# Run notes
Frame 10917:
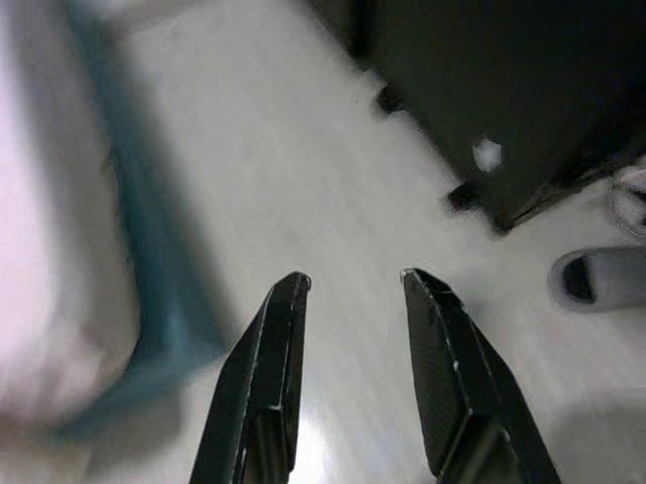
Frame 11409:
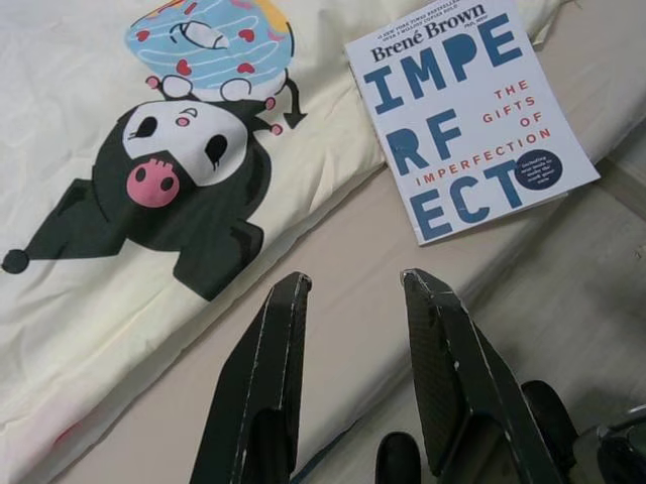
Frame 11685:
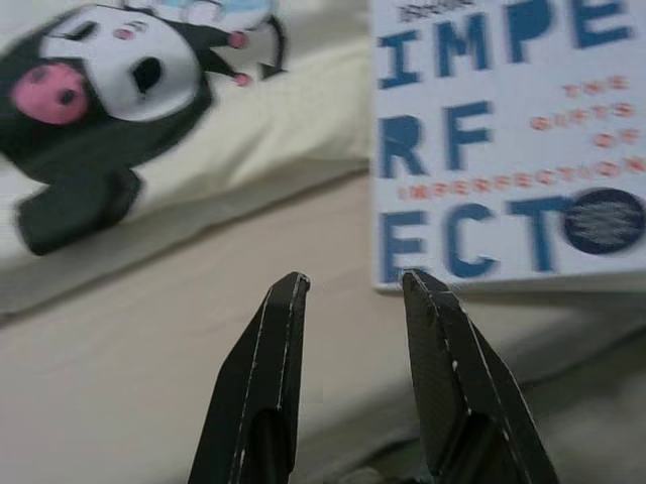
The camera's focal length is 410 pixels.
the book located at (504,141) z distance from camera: 211 millimeters.
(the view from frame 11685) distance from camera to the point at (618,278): 177 millimeters.
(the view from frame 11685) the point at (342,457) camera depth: 246 millimeters.
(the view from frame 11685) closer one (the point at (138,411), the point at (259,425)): The point at (259,425).
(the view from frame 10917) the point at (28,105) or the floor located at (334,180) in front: The point at (28,105).
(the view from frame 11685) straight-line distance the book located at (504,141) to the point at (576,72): 50 millimeters.
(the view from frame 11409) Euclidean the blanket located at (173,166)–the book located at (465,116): 237 millimeters.
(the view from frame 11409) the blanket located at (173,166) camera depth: 311 millimeters.
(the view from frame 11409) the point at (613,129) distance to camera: 400 millimeters.
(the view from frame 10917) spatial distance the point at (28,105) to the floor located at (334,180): 529 millimeters.
